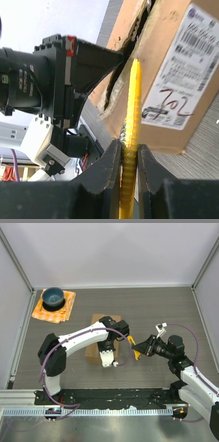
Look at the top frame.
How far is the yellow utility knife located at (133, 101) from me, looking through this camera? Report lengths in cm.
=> 13.3
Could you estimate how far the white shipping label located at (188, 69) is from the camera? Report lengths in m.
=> 0.221
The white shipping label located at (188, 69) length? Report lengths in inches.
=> 5.0
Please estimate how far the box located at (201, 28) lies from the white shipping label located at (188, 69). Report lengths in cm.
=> 4.2
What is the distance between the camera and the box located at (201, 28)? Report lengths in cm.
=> 20.2
